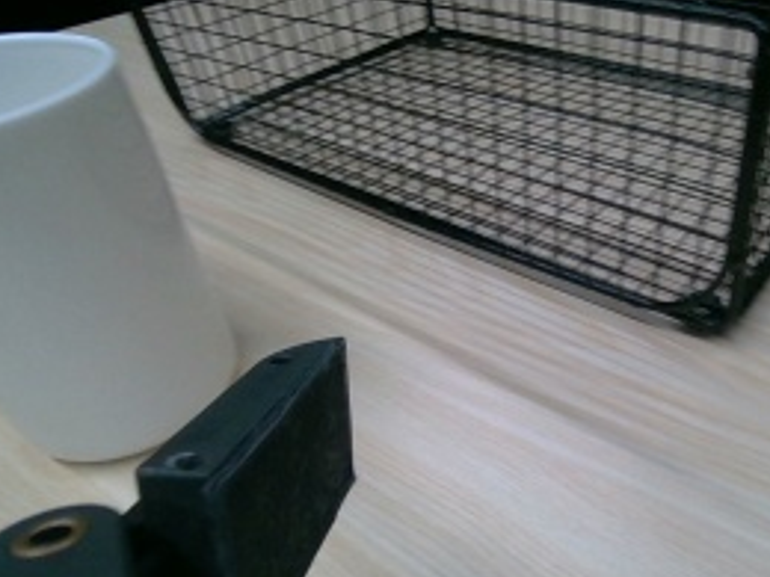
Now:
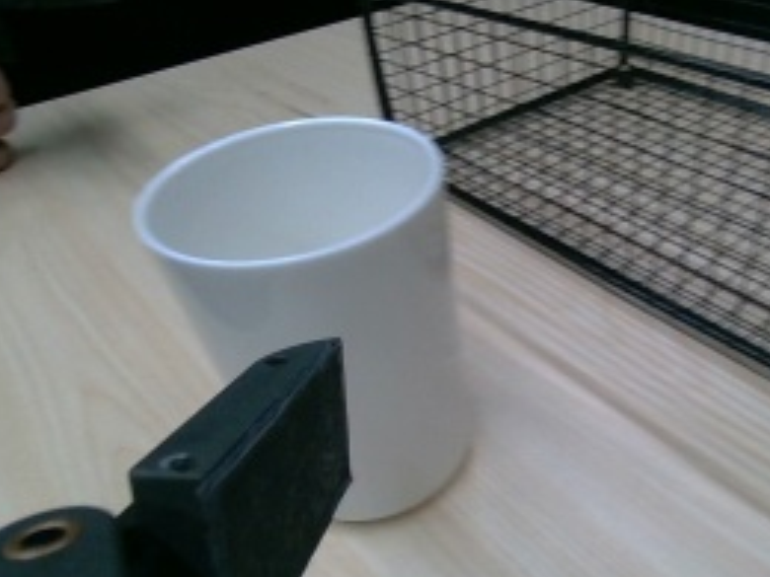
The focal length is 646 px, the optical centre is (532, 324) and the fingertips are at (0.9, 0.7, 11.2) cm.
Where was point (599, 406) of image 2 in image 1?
[374, 326]
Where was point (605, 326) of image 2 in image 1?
[388, 256]
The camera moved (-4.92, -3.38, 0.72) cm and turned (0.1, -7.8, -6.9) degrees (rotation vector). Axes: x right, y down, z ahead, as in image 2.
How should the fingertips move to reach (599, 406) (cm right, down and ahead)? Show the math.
Same point in image 1: (374, 326)
Lens distortion: small
Corrected for the turn = (374, 326) rotated by (-0.1, 7.8, 6.9) degrees = (465, 314)
Shift in x = 465 - 599 = -134 px
Pixels from centre = 465 - 532 = -67 px
Depth = (focal length * move right - pixels from centre * move ahead) / shift = (646 * (-4.92) - (-67) * 0.72) / (-134) = (-3178.32 - (-48.24)) / (-134) = -3130.08 / (-134) = 23.4 cm
Right of the camera = (x - centre x) * depth / focal length = (599 - 532) * 23.4 / 646 = 2.4 cm
Down from the camera = (y - centre y) * depth / focal length = (406 - 324) * 23.4 / 646 = 3.0 cm
From the fingertips = (right, down, depth) - fingertips = (2.4, 3.0, 23.4) - (0.9, 0.7, 11.2) = (1.5, 2.3, 12.2) cm
Between the fingers? no
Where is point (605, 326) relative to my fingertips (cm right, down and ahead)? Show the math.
Same point in image 1: (388, 256)
Lens distortion: small
Corrected for the turn = (388, 256) rotated by (-0.1, 7.8, 6.9) degrees = (487, 247)
Shift in x = 487 - 605 = -118 px
Pixels from centre = 487 - 532 = -45 px
Depth = (focal length * move right - pixels from centre * move ahead) / shift = (646 * (-4.92) - (-45) * 0.72) / (-118) = (-3178.32 - (-32.4)) / (-118) = -3145.92 / (-118) = 26.7 cm
Right of the camera = (x - centre x) * depth / focal length = (605 - 532) * 26.7 / 646 = 3.0 cm
Down from the camera = (y - centre y) * depth / focal length = (326 - 324) * 26.7 / 646 = 0.1 cm
From the fingertips = (right, down, depth) - fingertips = (3.0, 0.1, 26.7) - (0.9, 0.7, 11.2) = (2.1, -0.6, 15.5) cm
Between the fingers? no
